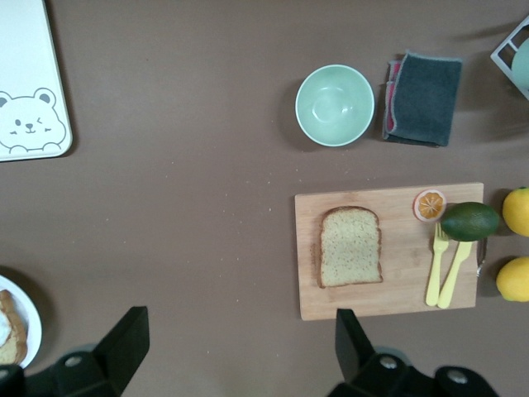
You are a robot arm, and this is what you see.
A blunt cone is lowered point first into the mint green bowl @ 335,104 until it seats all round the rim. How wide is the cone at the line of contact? 0.11 m
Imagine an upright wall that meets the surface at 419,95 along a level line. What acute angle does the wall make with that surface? 86°
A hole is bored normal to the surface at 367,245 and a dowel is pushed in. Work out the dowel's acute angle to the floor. 86°
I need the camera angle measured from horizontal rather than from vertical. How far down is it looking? 79°
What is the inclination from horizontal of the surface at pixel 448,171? 0°
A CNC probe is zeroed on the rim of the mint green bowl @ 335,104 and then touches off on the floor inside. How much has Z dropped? 0.04 m
